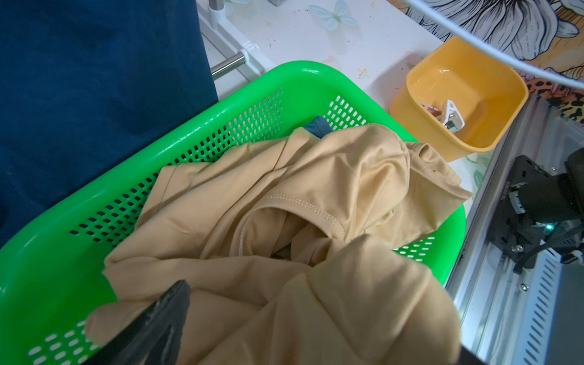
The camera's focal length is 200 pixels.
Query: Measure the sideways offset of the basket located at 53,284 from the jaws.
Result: Left: 19.0 centimeters
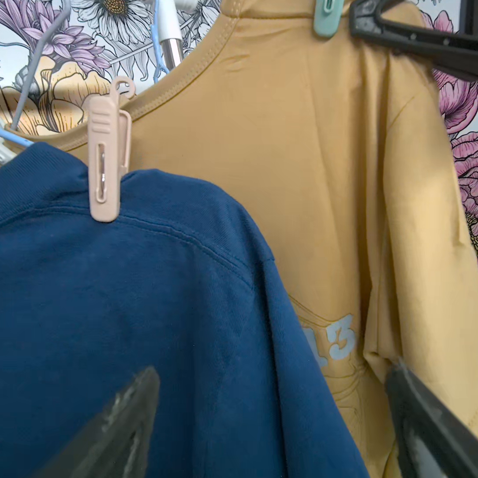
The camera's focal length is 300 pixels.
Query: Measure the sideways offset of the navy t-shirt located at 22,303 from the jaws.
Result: Left: 13.8 centimeters
